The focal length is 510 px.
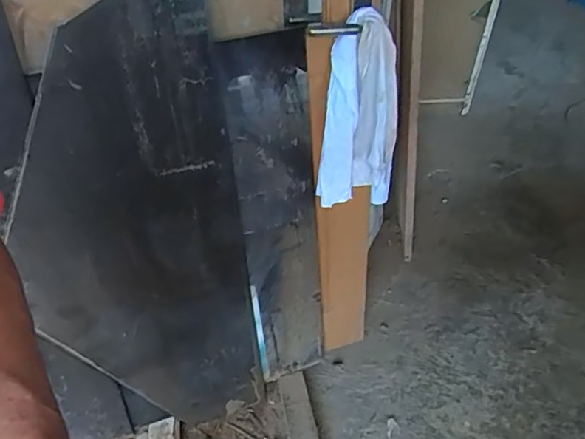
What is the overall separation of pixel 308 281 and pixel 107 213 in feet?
1.61

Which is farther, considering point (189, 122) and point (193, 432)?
point (193, 432)

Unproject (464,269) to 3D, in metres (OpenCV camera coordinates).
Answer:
(0.573, 0.167, 1.712)

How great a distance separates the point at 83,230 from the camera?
93.9 centimetres

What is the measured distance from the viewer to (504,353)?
4.930 feet

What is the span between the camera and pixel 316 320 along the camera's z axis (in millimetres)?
1296

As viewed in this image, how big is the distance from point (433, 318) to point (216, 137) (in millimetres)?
965

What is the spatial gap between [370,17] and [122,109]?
0.46 m

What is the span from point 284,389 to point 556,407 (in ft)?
2.41

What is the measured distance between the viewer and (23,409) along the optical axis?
0.907ft

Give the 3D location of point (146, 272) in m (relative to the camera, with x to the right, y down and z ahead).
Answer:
(-0.302, 0.109, 1.041)

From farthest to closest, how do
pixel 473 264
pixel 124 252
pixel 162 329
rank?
pixel 473 264 → pixel 162 329 → pixel 124 252

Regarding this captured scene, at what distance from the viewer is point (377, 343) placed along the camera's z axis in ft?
4.93

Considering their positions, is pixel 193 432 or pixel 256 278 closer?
pixel 256 278

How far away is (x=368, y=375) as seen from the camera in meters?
1.42

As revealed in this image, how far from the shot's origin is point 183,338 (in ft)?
3.77

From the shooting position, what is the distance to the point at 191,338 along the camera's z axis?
115.7cm

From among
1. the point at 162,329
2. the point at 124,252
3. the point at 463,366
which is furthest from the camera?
the point at 463,366

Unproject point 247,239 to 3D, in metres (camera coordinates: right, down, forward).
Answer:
(-0.097, 0.044, 1.094)

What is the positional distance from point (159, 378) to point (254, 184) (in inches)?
20.37

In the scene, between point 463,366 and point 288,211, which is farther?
point 463,366

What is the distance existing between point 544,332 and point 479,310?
194 mm

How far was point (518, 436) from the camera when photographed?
1320 mm
